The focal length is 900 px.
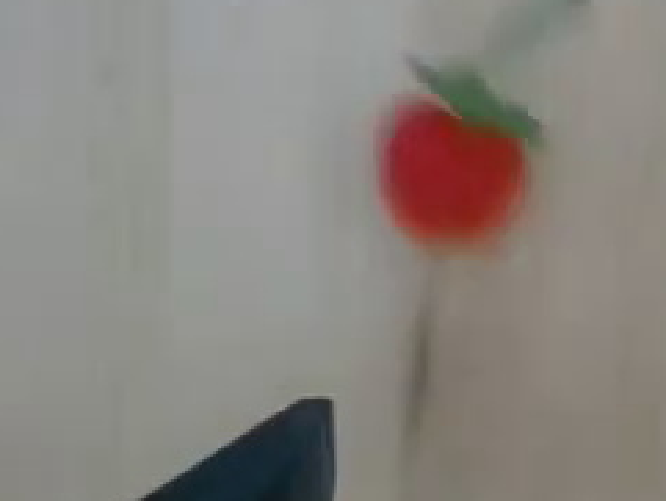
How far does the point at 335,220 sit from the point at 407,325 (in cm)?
2.4

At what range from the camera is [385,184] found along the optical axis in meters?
0.17

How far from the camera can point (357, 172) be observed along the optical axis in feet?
0.55

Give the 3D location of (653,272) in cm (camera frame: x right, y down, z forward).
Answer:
(5.9, 0.4, 16.0)

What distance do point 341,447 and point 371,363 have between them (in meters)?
0.02

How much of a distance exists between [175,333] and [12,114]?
0.05 m

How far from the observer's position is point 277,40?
171 mm

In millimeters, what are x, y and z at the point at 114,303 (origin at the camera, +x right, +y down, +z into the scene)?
(-40, 10, 171)

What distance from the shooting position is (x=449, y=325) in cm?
16.3

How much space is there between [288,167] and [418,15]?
37 millimetres

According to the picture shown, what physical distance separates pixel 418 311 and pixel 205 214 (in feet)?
0.14

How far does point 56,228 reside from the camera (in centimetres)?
17.3

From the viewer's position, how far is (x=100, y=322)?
17.1 cm

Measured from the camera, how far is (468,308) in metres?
0.16

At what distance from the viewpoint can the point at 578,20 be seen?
0.17 meters

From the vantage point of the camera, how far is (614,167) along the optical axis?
0.532 ft

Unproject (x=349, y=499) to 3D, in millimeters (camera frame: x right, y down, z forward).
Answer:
(3, 46, 163)

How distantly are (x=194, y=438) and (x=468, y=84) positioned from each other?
0.08 meters
